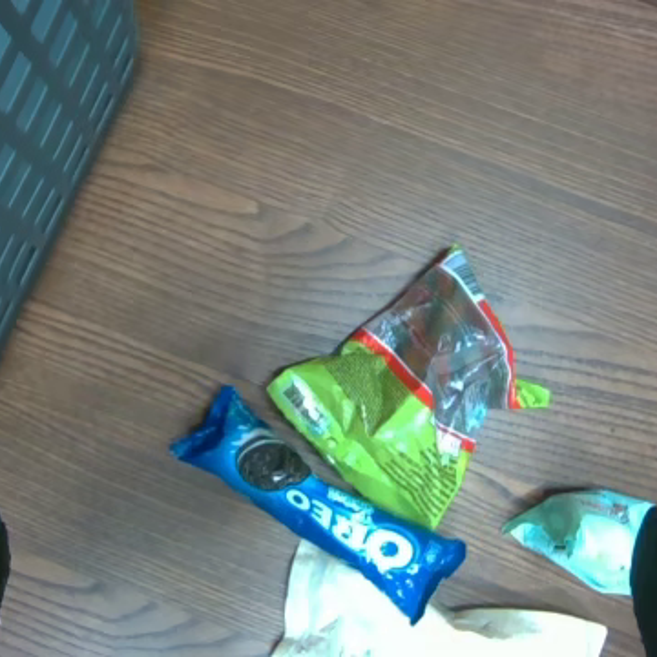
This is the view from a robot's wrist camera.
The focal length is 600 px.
Sliding the blue Oreo pack over to the snack bag at (387, 402) would move it in the image in this vertical direction: up.
Side of the barcode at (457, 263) the gripper is on (as seen in the image): left
The move from the snack bag at (387, 402) to the barcode at (457, 263) in camera left/right, up/down and forward/back is 0.049 metres to the right, 0.091 metres up and 0.017 metres forward.
The sideways direction that takes the gripper away from the blue Oreo pack is left.
